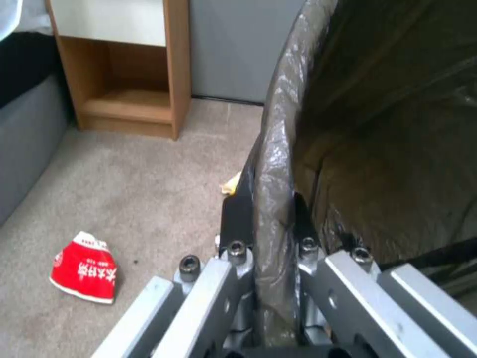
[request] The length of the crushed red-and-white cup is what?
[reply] ~6.0 inches
